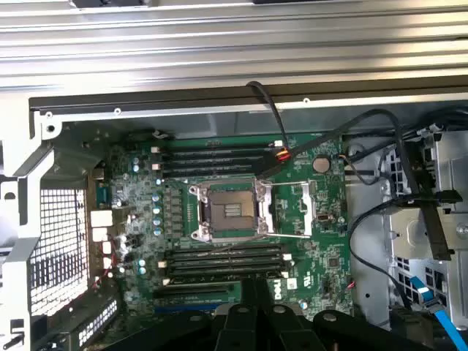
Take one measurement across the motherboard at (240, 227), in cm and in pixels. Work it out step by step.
Physical span ≈ 28.6 cm
Opposite edges: (115, 230), (346, 225)
Apparent span = √((346 - 115)² + (230 - 225)²) = 231 px
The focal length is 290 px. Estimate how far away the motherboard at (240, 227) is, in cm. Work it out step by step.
Distance from the camera = focal length · physical span / apparent span = 290 · 28.6 / 231 = 35.9 cm
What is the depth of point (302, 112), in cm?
22.8
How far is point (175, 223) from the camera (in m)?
0.35
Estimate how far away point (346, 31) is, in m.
0.39
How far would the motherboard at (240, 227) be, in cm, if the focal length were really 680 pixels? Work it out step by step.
Distance from the camera = focal length · physical span / apparent span = 680 · 28.6 / 231 = 84.2 cm
